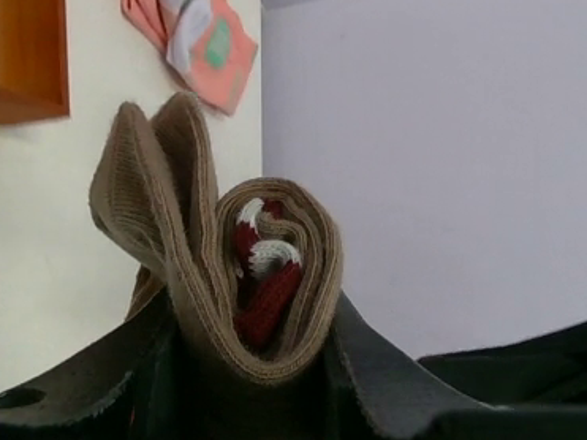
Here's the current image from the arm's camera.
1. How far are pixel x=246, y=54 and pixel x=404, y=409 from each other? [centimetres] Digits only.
62.7
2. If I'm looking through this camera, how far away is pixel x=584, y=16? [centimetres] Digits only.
73.1
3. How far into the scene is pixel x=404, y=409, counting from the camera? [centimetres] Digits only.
7.2
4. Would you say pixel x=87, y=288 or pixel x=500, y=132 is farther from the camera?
pixel x=500, y=132
